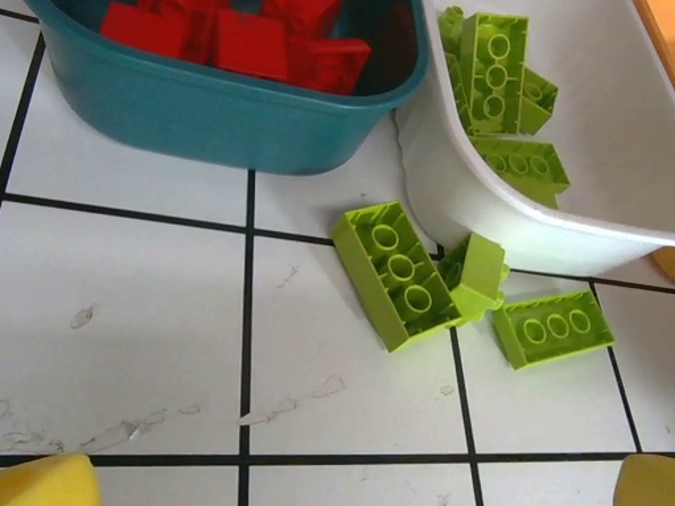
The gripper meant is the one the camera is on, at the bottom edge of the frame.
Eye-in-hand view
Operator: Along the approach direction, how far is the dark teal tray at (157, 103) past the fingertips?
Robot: 0.139 m.
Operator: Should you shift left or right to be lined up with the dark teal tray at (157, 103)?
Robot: Going by the photo, left.
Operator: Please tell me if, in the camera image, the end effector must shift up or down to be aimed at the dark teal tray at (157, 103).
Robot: Needs to go up.
